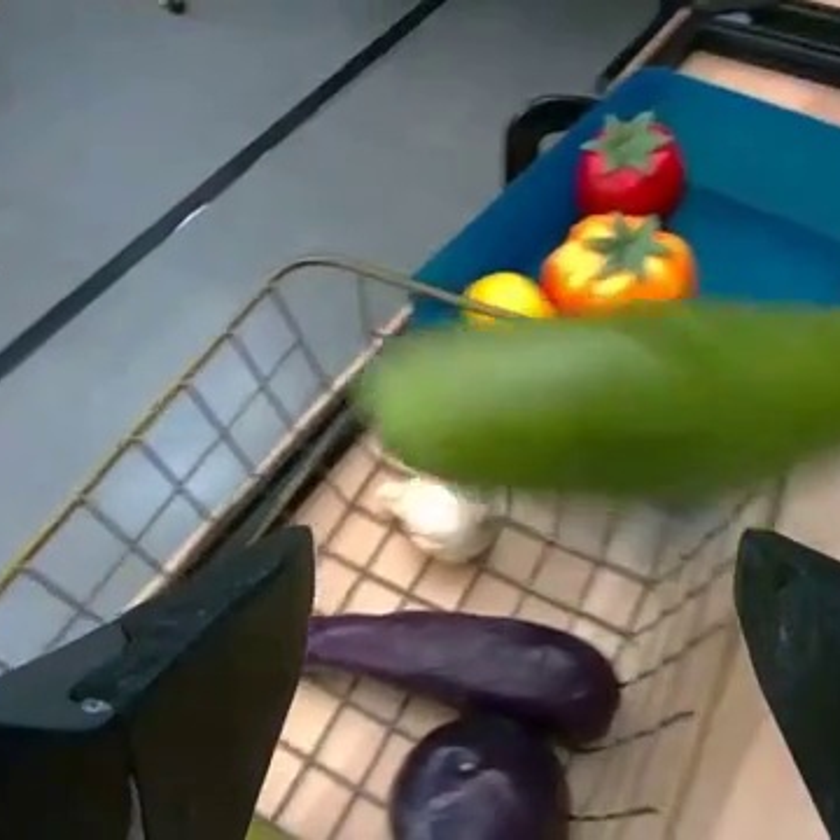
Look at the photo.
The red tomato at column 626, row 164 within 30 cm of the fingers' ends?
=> no
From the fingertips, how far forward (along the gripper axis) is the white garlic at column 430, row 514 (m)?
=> approx. 0.215 m
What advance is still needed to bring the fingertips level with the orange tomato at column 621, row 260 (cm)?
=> approx. 30.5 cm
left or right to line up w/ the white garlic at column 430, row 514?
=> left
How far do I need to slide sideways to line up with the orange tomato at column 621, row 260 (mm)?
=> 71 mm right
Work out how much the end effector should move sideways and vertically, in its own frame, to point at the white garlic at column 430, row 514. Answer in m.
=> 0.026 m left and 0.100 m down
